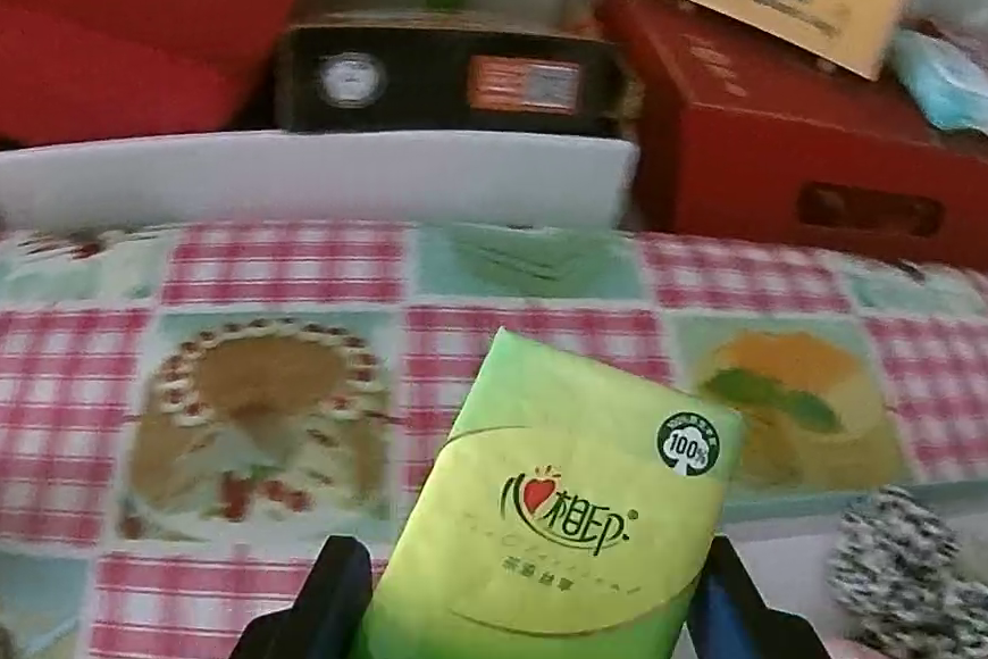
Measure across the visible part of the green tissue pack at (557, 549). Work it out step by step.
Real size ~ 4.5 cm
Opposite edges: (417, 498), (688, 598)
Size in pixels = sqrt((688 - 417)**2 + (598 - 498)**2) = 289 px
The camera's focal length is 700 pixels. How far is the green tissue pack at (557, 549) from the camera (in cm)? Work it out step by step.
Depth = focal length * real size / size in pixels = 700 * 4.5 / 289 = 10.9 cm
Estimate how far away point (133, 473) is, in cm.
25.4
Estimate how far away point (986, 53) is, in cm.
54.5
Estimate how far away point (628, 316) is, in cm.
33.6
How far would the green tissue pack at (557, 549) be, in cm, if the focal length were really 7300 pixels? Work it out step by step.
Depth = focal length * real size / size in pixels = 7300 * 4.5 / 289 = 113.7 cm
